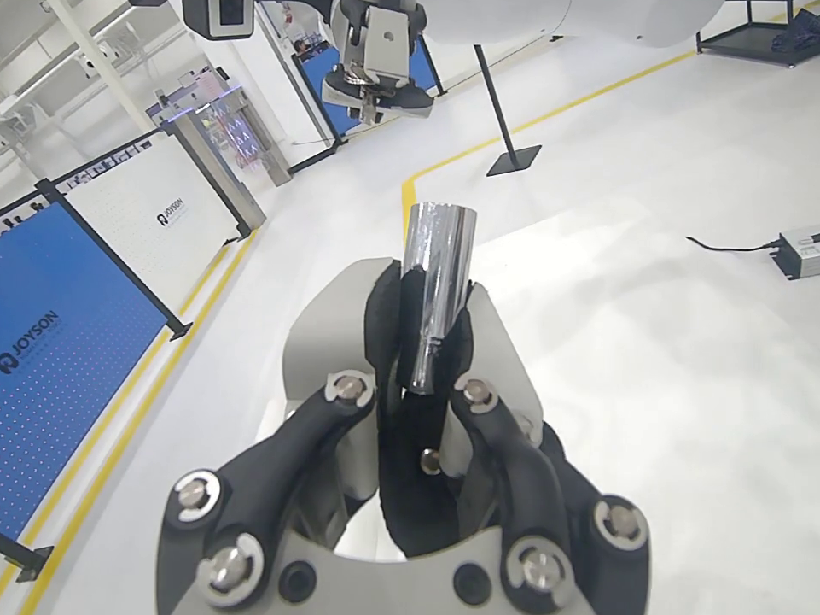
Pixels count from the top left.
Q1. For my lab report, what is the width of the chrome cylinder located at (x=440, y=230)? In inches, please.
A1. Approximately 0.7 in.

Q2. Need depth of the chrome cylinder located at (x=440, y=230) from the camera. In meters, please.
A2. Approximately 0.108 m.

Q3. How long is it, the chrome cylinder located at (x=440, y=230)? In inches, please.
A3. Approximately 2.0 in.

